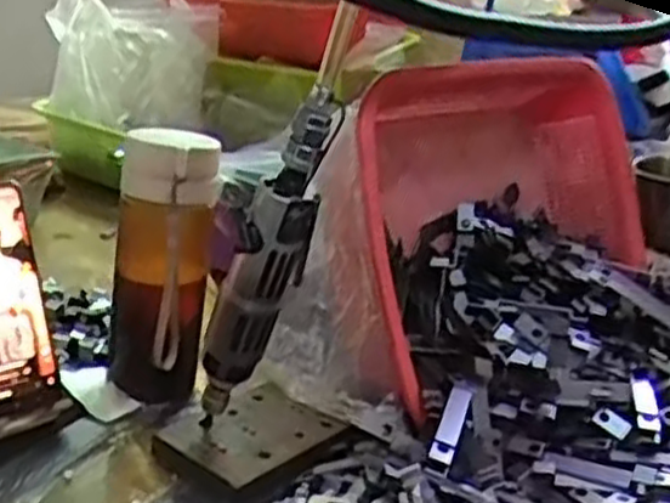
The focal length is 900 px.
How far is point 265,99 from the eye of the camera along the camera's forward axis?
1.380 m

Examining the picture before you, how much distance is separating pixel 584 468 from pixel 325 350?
20.3 centimetres

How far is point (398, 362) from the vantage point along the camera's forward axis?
65.4 centimetres

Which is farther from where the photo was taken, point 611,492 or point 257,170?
point 257,170

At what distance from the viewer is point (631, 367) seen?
2.316 feet

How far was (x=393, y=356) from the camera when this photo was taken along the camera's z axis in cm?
65.4

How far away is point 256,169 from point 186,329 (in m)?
0.223

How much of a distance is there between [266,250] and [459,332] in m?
0.239

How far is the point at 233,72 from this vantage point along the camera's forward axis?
132.3cm

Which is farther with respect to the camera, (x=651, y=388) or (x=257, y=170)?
(x=257, y=170)

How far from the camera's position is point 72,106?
1.213 metres

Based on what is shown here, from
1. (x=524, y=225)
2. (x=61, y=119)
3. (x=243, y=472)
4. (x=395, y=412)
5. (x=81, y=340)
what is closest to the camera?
(x=243, y=472)

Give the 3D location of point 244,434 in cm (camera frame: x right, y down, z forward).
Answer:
(-6.4, 12.9, 63.5)

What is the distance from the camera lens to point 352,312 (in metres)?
0.682

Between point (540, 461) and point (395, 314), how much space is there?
0.142 metres

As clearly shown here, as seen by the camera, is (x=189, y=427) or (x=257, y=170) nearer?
(x=189, y=427)

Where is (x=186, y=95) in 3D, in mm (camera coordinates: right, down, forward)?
(-207, -217, 1251)

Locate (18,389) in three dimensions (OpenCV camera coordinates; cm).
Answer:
(-22.2, 9.7, 62.6)

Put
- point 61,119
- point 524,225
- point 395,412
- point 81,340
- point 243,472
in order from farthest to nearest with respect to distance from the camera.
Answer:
point 61,119
point 524,225
point 81,340
point 395,412
point 243,472

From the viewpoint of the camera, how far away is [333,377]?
692mm

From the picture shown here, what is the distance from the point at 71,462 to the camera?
0.616 m

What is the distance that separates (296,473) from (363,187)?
0.676ft

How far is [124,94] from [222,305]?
76.0 cm
